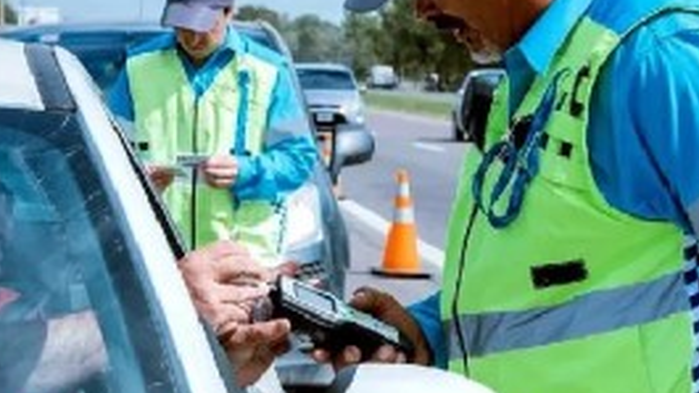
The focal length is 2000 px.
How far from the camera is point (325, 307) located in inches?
120

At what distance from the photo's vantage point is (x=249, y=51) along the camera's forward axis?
22.7ft

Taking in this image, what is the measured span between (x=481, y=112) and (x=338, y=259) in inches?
200

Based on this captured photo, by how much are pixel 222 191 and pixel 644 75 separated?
4.25 m

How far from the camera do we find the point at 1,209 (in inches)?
105

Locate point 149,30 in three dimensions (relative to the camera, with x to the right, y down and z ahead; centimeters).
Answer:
(-90, -75, 901)

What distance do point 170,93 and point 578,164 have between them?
418cm

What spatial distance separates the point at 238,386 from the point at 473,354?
43cm

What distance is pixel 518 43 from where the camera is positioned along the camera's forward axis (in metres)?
2.84

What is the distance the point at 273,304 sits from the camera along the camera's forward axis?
3.06 metres

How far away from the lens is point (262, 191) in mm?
6728

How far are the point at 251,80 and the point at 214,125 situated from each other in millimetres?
218

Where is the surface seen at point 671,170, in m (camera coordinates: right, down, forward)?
(0.41, -0.03, 2.59)

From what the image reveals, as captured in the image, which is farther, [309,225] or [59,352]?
[309,225]

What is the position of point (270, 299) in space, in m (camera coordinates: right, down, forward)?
(-0.12, 0.16, 3.08)

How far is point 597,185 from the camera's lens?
2.69m

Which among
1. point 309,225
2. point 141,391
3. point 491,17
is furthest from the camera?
point 309,225

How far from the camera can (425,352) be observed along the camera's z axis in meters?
3.22

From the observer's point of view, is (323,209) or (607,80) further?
(323,209)

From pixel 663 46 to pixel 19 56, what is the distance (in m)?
1.04

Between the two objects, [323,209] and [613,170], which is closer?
[613,170]

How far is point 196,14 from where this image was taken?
6.39 m

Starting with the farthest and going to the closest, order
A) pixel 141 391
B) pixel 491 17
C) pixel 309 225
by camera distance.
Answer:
1. pixel 309 225
2. pixel 491 17
3. pixel 141 391
